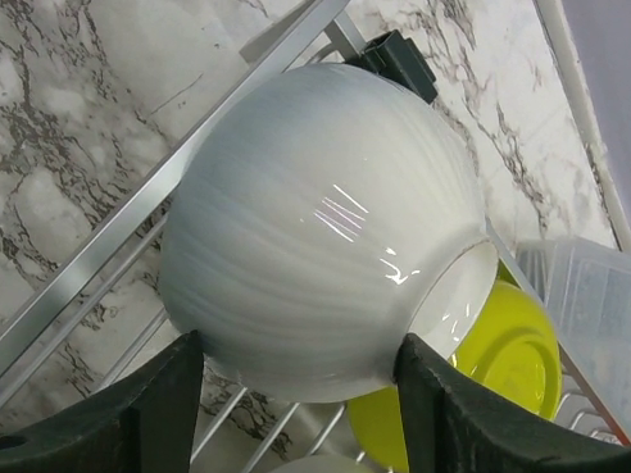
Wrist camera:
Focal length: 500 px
The width across the white bowl at <308, 223> works out to 9.7 cm.
The depth of the lime-yellow bowl at <513, 353> is 21.9 cm.
In this image, the depth of the white bowl at <308, 223> is roughly 12.8 cm.
